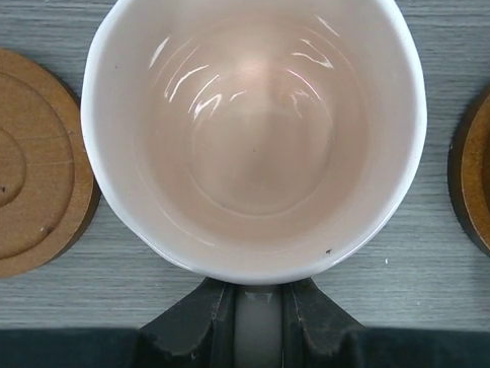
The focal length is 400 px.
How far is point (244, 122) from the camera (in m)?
0.14
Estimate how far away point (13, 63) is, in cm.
17.9
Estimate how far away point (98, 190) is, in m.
0.19
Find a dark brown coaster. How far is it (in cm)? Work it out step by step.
Pixel: (19, 192)
Endpoints: (18, 55), (18, 273)
Span in the image = 273 - 55 = 218 px
True span ≈ 10.1 cm
Depth = focal length · true span / span in the image = 400 · 10.1 / 218 = 18.5 cm
